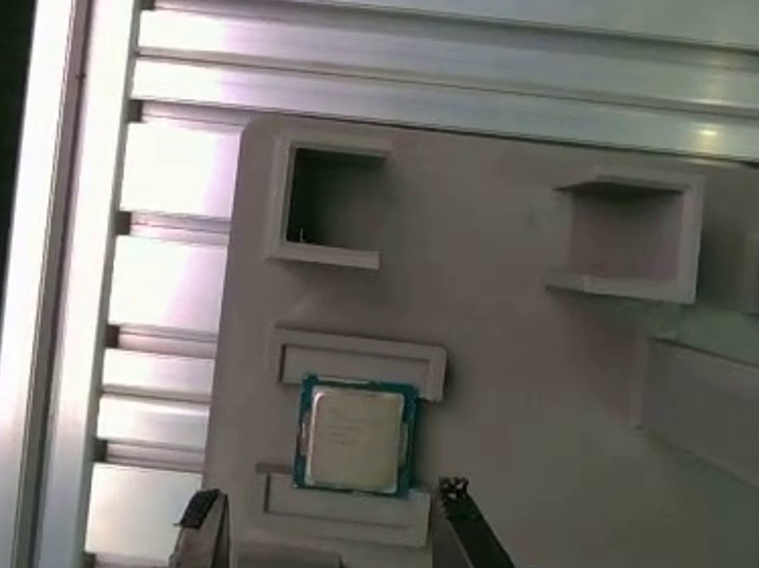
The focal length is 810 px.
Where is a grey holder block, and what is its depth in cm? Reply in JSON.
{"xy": [636, 218], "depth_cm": 26.5}
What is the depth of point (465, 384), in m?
0.272
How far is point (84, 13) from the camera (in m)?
0.288
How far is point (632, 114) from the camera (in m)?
0.282
